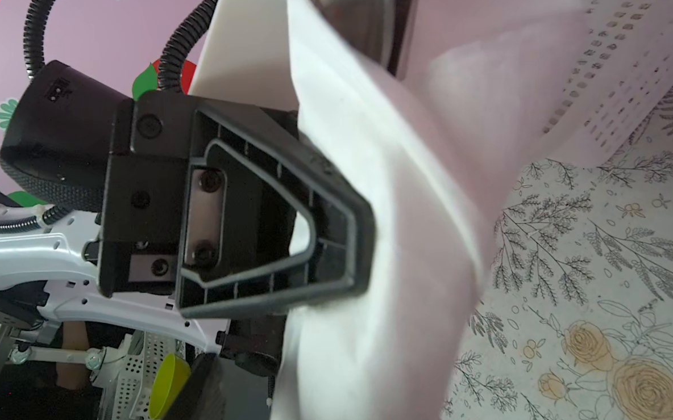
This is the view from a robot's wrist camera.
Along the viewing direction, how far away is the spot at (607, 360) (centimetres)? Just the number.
29.7

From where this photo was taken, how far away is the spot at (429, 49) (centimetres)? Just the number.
6.2

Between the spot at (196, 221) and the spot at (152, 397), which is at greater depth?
spot at (152, 397)

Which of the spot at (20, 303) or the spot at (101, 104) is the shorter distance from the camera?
spot at (101, 104)

